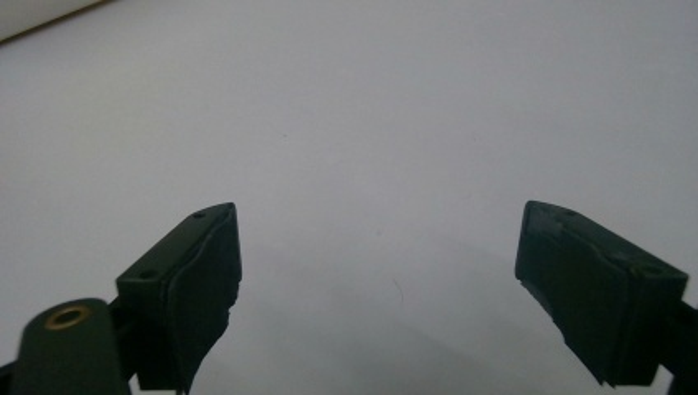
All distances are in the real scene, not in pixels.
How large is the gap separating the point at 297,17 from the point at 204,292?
0.29 meters

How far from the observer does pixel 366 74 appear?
0.784 feet

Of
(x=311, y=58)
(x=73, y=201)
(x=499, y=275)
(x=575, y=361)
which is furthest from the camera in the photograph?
(x=311, y=58)

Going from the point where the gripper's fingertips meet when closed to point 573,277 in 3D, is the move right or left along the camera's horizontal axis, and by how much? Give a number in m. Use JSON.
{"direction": "right", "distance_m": 0.040}

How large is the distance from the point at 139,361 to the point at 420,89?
0.21 meters

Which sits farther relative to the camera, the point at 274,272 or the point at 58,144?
the point at 58,144

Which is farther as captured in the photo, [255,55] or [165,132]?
[255,55]

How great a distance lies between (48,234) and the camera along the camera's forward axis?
0.16 meters

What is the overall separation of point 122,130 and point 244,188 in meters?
0.10

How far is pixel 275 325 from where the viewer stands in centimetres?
13.0

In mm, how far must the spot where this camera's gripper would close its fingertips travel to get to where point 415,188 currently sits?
65

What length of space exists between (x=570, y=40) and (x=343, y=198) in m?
0.23

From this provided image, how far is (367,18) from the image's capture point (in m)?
0.30

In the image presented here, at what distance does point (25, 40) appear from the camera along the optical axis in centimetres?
29.2

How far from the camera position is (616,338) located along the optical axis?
67 millimetres

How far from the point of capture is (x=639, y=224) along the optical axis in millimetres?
154

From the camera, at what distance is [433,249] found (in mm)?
149

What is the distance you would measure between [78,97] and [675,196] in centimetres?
34.4

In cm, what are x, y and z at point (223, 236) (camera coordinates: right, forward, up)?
(-3.0, 8.6, -0.9)

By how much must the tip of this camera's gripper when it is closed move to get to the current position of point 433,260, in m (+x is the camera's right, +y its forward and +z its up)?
(0.026, 0.033, -0.019)

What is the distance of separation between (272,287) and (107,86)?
20.2cm

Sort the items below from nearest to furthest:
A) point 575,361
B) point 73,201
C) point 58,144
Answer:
point 575,361 < point 73,201 < point 58,144

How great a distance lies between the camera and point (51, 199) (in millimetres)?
175

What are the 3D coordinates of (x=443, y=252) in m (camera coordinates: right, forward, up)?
(0.039, 0.148, -0.023)

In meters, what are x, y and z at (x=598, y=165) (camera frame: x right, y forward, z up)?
(0.125, 0.178, 0.016)

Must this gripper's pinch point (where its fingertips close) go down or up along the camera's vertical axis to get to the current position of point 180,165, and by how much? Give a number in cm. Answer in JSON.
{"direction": "up", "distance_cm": 2.3}

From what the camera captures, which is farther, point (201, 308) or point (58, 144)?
point (58, 144)
